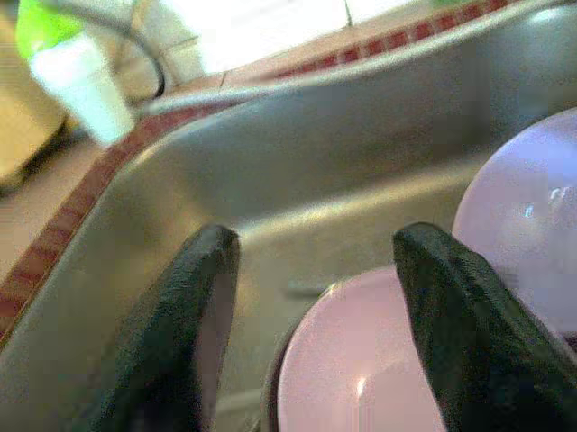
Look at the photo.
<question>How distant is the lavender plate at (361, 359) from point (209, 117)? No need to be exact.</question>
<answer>237 mm</answer>
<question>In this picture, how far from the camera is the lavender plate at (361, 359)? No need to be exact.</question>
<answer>237 mm</answer>
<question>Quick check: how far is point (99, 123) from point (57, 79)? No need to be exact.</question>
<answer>45 mm</answer>
